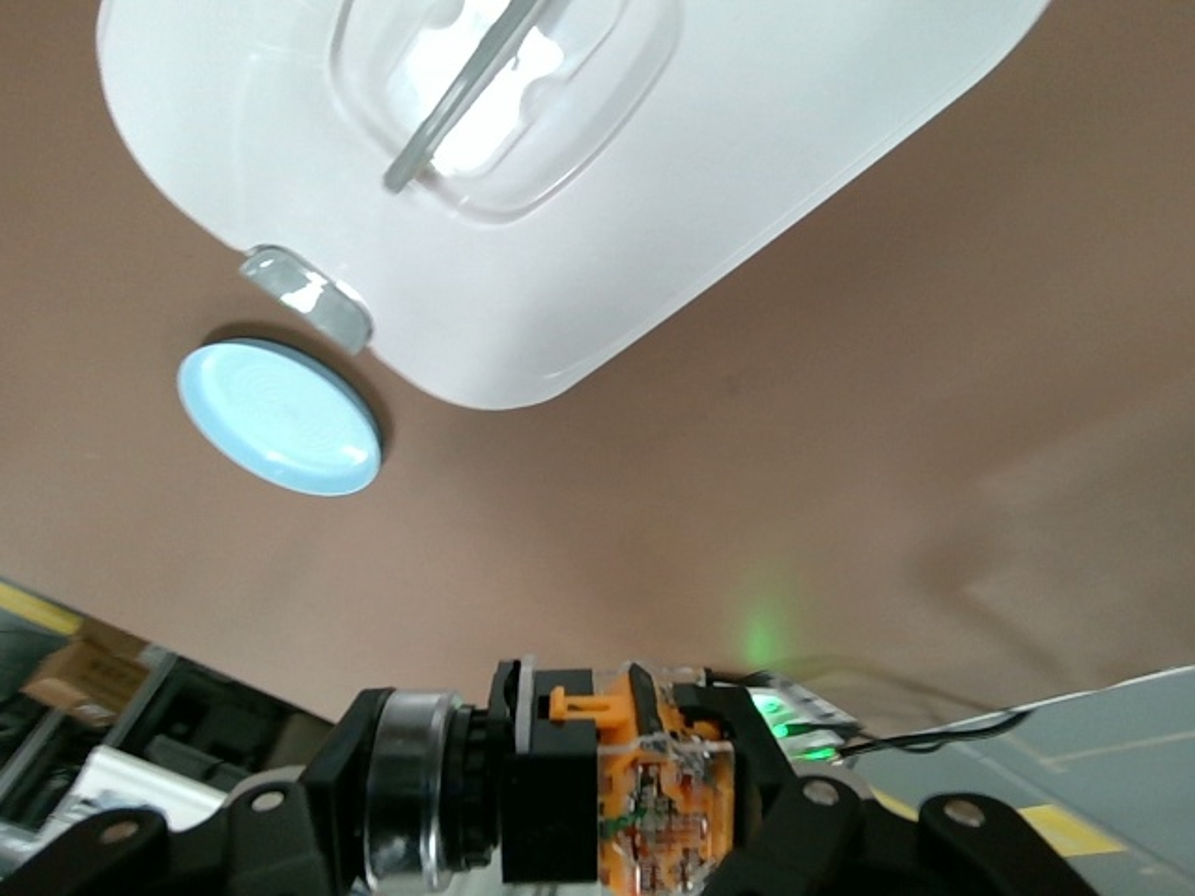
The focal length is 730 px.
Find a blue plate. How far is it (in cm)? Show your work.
Location: (264, 402)
Opposite edges: (186, 361), (377, 470)
Apparent size = √((377 − 186)² + (470 − 361)²) = 220 px
True size ≈ 18.7 cm
Depth = focal length × true size ÷ apparent size = 730 × 18.7 ÷ 220 = 62.0 cm
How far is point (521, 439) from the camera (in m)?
0.620
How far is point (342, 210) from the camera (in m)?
0.307
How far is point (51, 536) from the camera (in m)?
0.952
